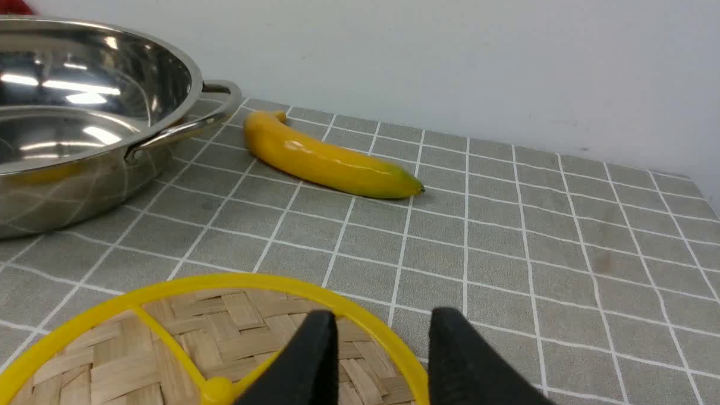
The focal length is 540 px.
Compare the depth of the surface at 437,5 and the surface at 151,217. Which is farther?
surface at 437,5

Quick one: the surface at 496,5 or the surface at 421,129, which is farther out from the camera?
surface at 421,129

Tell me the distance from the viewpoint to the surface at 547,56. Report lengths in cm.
46.3

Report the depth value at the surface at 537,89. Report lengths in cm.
48.2

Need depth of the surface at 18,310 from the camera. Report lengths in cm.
27.2

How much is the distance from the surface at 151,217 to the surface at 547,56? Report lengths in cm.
34.4

